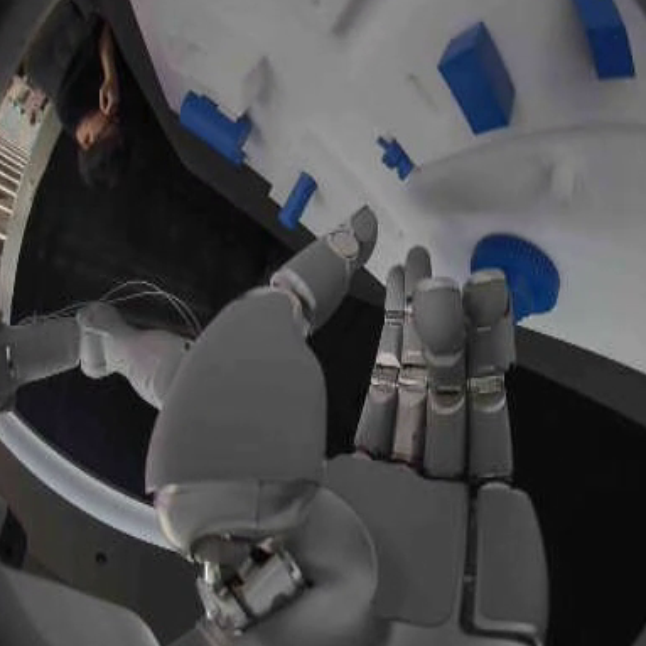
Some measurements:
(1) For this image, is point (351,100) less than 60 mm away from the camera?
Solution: No
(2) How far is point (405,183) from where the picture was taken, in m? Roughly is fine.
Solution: Roughly 0.13 m.
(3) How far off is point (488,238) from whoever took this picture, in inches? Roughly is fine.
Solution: Somewhere near 4 in.
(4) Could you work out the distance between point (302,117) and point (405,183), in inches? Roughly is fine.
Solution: Around 3 in, point to point.
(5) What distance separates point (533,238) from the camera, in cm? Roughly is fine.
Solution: It's 9 cm away.
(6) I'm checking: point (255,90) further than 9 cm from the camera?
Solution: Yes
